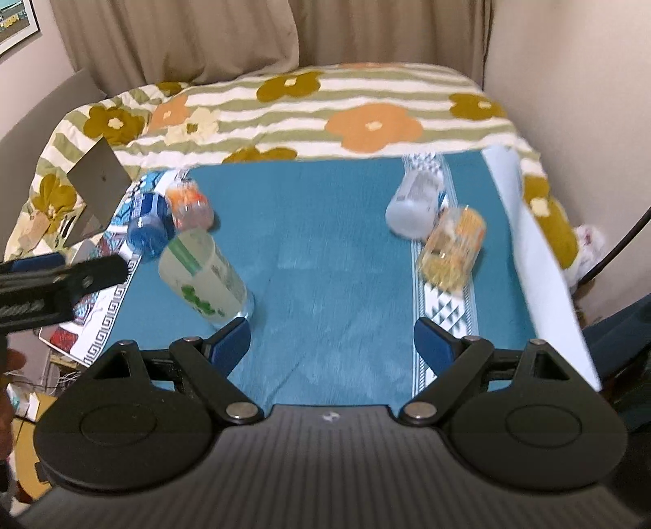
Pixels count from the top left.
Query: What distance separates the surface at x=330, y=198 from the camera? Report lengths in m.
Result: 0.432 m.
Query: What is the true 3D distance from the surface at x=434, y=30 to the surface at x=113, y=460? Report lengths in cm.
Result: 163.7 cm.
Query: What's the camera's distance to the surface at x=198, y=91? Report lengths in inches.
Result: 46.2 in.
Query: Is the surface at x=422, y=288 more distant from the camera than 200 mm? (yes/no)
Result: Yes.
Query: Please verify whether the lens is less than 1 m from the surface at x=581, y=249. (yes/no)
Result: Yes.
